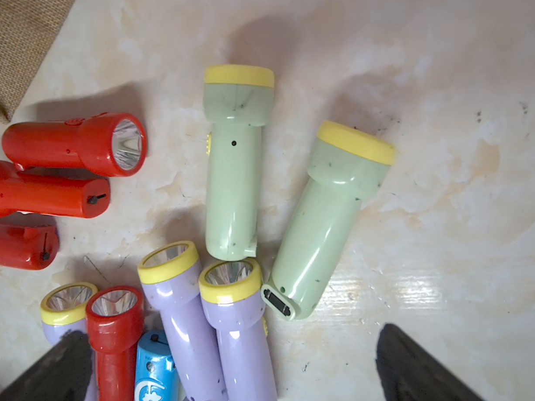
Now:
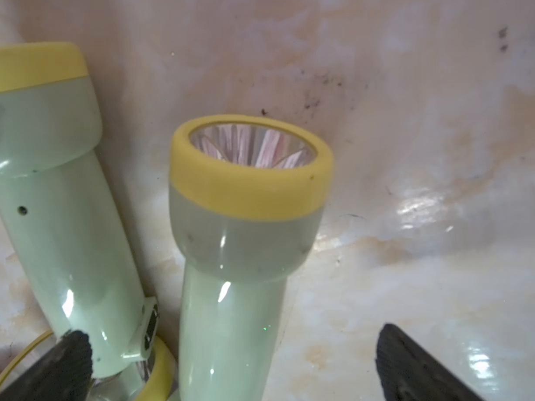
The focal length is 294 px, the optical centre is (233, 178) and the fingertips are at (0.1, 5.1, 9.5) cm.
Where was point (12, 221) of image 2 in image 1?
[222, 149]
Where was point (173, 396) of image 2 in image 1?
[267, 282]
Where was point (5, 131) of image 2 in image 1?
[250, 102]
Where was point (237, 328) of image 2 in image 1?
[336, 225]
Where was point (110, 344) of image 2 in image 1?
[241, 239]
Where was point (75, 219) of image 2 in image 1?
[251, 157]
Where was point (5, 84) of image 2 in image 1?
[255, 82]
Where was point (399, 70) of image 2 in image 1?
[429, 120]
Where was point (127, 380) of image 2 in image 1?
[238, 269]
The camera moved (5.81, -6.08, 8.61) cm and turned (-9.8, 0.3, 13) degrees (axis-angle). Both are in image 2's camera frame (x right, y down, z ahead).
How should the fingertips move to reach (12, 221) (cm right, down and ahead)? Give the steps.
Same point in image 1: (222, 149)
Lens distortion: small
Without the rotation = (222, 149) rotated by (9.8, -0.3, -13) degrees = (208, 101)
Shift in x = 208 − 12 = 196 px
Pixels from centre = 208 − 233 = -25 px
Depth = (focal length × move right − pixels from centre × move ahead) / shift = (294 × 5.81 − (-25) × 8.61) / 196 = (1708.14 − (-215.25)) / 196 = 1923.39 / 196 = 9.8 cm
Right of the camera = (x − centre x) × depth / focal length = (12 − 233) × 9.8 / 294 = -7.4 cm
Down from the camera = (y − centre y) × depth / focal length = (221 − 178) × 9.8 / 294 = 1.4 cm
From the fingertips = (right, down, depth) − fingertips = (-7.4, 1.4, 9.8) − (0.1, 5.1, 9.5) = (-7.5, -3.7, 0.3) cm
If I closed now, would that point be between the fingertips? no
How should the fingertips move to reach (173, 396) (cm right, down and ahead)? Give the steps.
Same point in image 1: (267, 282)
Lens distortion: small
Without the rotation = (267, 282) rotated by (9.8, -0.3, -13) degrees = (280, 219)
Shift in y = 219 − 396 = -177 px
Pixels from centre = 219 − 178 = 41 px
Depth = (focal length × move down − pixels from centre × move ahead) / shift = (294 × (-6.08) − 41 × 8.61) / (-177) = (-1787.52 − 353.01) / (-177) = -2140.53 / (-177) = 12.1 cm
Right of the camera ≈ -2.5 cm
Down from the camera ≈ 8.4 cm
From the fingertips = (right, down, depth) − fingertips = (-2.5, 8.4, 12.1) − (0.1, 5.1, 9.5) = (-2.6, 3.3, 2.6) cm
If I closed now, would that point be between the fingertips? no
